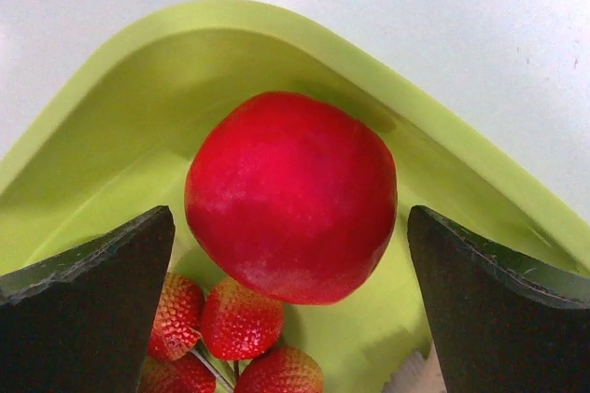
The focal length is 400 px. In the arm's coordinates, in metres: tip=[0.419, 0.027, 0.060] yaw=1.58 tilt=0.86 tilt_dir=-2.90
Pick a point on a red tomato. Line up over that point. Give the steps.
Red tomato: pixel (290, 170)
Spot straight below the gripper: (290, 216)
Gap right in the image ≈ 0.007 m
Gap up in the image ≈ 0.019 m
Image right, in the arm's axes = (cos(yaw), sin(yaw)) = (cos(1.58), sin(1.58)) = (-0.009, 1.000)
Image up, in the arm's axes = (-sin(yaw), cos(yaw)) = (-1.000, -0.009)
Move = gap right * image right + gap up * image up = 0.007 * (-0.009, 1.000) + 0.019 * (-1.000, -0.009) = (-0.019, 0.007) m
Target = tip + move = (0.419, 0.027) + (-0.019, 0.007) = (0.400, 0.034) m
Length of the move = sqrt((-0.019)^2 + 0.007^2) = 0.02025 m
Already lined up (within 0.02 m)? 0.02025 >= 0.02, so no
